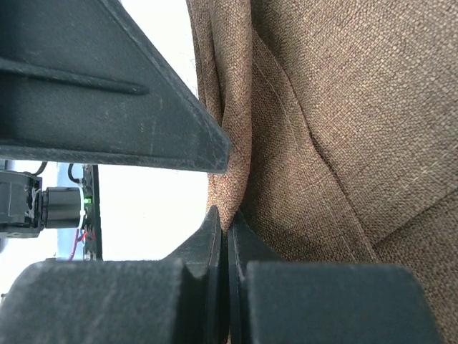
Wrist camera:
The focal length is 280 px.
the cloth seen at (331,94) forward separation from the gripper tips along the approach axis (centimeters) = 1.2
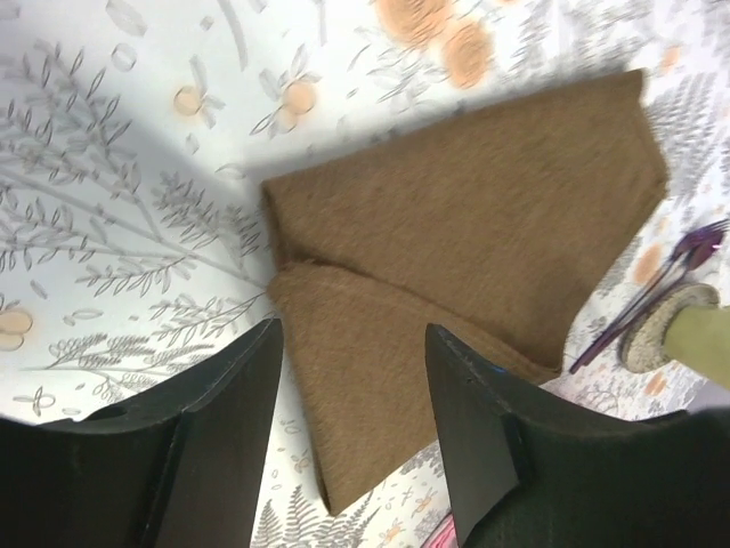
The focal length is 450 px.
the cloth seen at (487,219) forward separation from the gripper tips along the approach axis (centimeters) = 10.7
